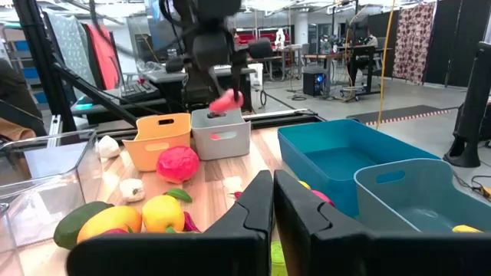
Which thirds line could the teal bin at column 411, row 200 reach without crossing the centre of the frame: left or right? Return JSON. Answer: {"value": "right"}
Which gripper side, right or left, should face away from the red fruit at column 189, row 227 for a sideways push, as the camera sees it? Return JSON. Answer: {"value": "right"}
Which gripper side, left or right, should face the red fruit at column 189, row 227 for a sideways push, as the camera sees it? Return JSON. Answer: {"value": "left"}
